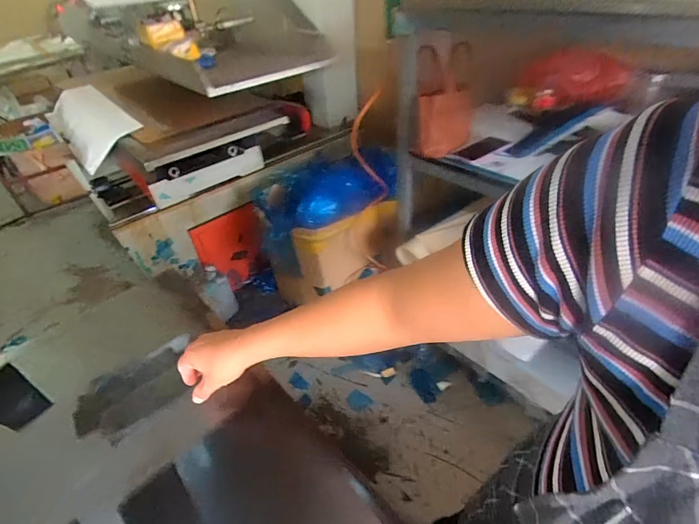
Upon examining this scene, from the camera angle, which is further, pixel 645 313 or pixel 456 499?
pixel 456 499

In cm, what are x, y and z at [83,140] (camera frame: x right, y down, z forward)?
(-93.6, -42.8, 127.5)

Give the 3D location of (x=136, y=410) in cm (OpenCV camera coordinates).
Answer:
(-31.0, 21.6, 52.7)

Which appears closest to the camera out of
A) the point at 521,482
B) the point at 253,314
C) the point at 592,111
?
the point at 521,482

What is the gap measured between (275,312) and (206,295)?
0.355m

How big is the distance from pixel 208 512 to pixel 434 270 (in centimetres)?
37.7

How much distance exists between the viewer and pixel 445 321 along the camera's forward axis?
32.2 centimetres

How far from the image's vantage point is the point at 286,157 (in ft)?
4.840

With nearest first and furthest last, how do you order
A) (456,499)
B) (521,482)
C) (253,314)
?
(521,482) → (456,499) → (253,314)

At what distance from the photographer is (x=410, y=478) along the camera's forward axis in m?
1.135

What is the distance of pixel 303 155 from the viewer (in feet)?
4.975

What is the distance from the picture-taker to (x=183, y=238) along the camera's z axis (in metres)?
1.416

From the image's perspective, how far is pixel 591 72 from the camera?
1.016 metres

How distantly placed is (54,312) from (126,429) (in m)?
1.608

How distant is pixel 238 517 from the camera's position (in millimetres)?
414

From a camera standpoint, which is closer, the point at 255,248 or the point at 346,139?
the point at 346,139

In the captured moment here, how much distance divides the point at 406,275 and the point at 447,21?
1.931 ft

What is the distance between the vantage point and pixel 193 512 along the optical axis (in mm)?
416

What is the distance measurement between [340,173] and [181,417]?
2.907 ft

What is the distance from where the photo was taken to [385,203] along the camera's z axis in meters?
1.212

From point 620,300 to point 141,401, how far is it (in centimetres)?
59.7

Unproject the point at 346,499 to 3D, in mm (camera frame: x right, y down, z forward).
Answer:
(-3, 272, 416)

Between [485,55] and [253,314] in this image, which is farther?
[253,314]
